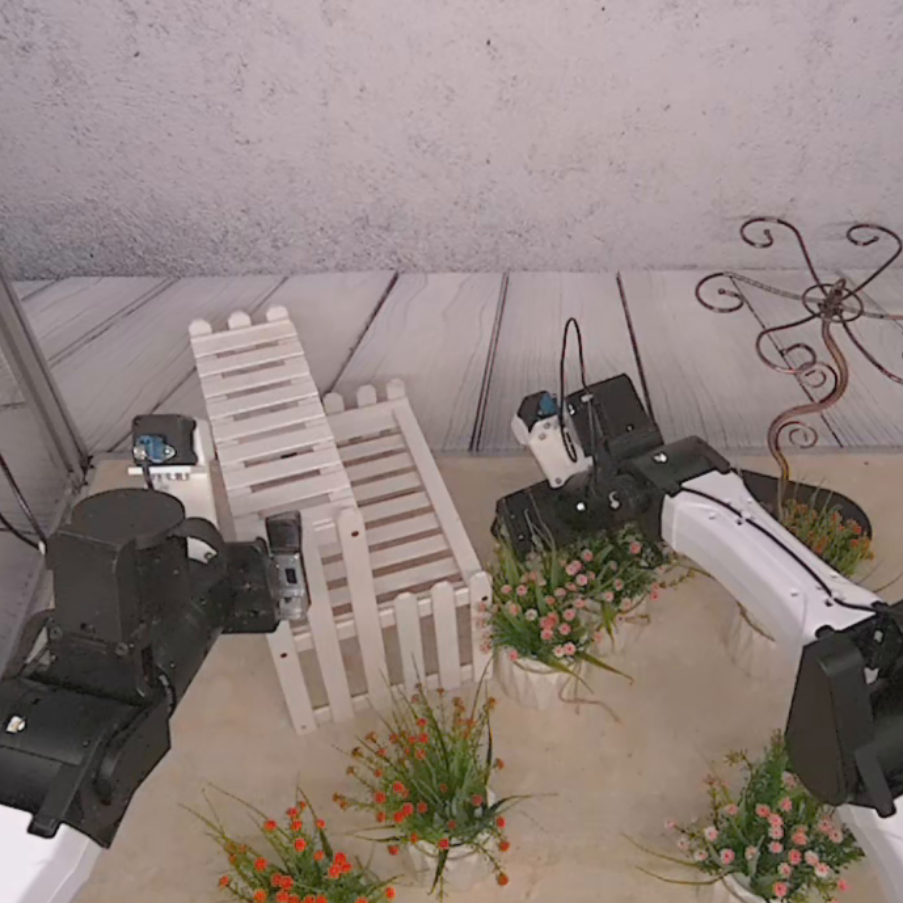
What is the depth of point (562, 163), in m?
0.99
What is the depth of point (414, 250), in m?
1.06
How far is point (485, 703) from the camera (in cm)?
87.6
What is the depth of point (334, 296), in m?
1.10
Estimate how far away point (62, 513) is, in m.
1.25
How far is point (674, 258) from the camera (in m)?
1.07
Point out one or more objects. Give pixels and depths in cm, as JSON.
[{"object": "bronze wire scroll stand", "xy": [828, 306], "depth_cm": 92.5}]
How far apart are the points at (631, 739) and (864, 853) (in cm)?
32.6
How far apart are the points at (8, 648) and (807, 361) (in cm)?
90.1
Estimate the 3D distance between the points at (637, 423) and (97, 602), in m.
0.49
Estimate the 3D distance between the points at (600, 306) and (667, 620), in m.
0.36
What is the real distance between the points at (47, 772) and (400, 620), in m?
0.47
